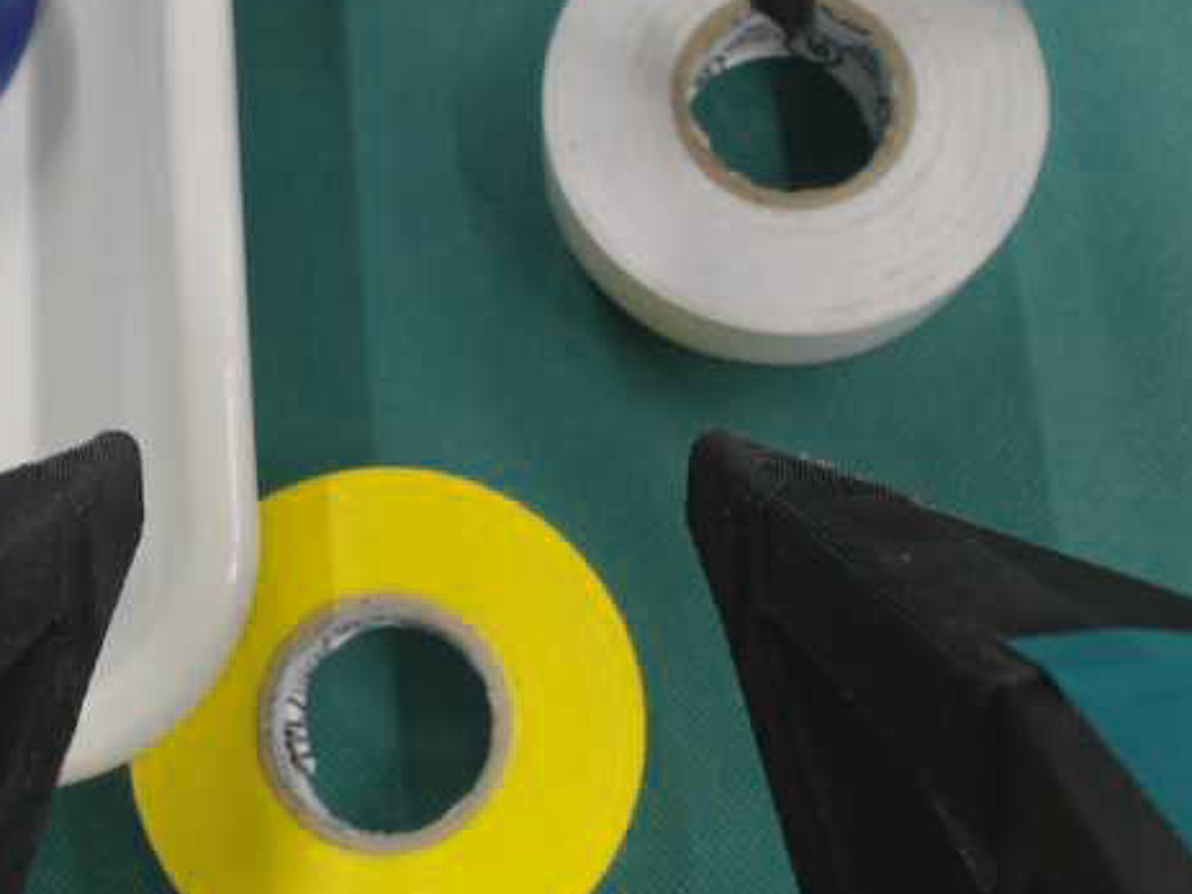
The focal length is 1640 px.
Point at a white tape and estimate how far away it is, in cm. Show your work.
Location: (730, 265)
Opposite edges: (548, 155), (1045, 93)
Size in the image = sqrt((1045 - 548)^2 + (155 - 93)^2) = 501 px
Actual size ≈ 7.5 cm
Distance from the camera = focal length * actual size / size in the image = 1640 * 7.5 / 501 = 24.6 cm
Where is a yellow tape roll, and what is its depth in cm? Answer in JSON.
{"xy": [291, 882], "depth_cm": 22.6}
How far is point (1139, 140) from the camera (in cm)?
26.2
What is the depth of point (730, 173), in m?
0.248
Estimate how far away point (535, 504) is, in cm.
25.6
